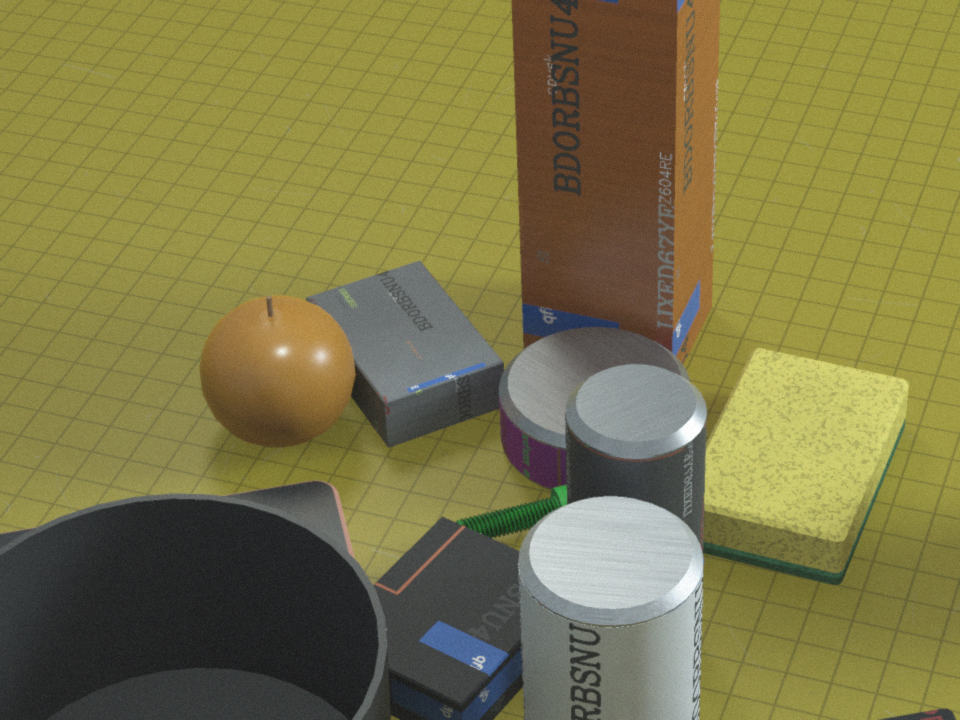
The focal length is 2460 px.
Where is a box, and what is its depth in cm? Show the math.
Location: (413, 354)
Edge pixels: (355, 375), (469, 322)
Apparent span = √((469 − 355)² + (375 − 322)²) = 126 px
Real span ≈ 6.1 cm
Depth = focal length × real span ÷ apparent span = 2460 × 6.1 ÷ 126 = 119.1 cm
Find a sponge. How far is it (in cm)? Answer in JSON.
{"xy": [799, 463], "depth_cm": 104.9}
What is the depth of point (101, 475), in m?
1.102
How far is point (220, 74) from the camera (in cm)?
135.9
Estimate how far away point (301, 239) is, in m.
1.236
